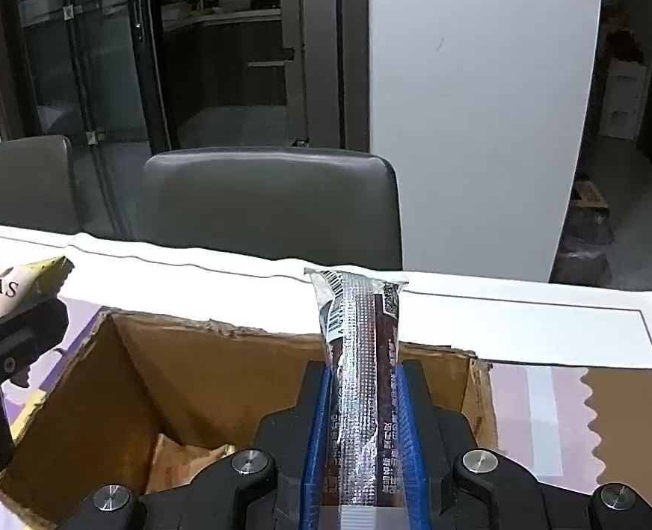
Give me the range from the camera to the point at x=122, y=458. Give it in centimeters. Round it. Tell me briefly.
From where the picture was taken, the point at x=122, y=458 is about 29 centimeters away.
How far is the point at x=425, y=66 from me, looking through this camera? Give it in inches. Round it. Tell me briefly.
Measured from the camera, the point at x=425, y=66 is 43 inches away.
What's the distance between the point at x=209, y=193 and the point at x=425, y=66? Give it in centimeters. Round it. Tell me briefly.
The distance from the point at x=209, y=193 to the point at x=425, y=66 is 76 centimeters.
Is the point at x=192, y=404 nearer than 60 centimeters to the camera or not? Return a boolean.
true
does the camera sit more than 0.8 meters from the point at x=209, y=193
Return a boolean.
false
